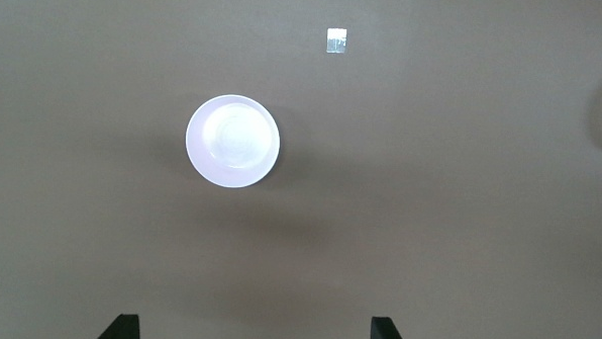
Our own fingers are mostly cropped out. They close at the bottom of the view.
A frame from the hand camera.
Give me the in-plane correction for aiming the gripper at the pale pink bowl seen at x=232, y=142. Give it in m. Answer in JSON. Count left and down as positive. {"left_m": 0.058, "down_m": -0.075}
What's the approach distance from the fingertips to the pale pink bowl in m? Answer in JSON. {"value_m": 0.384}
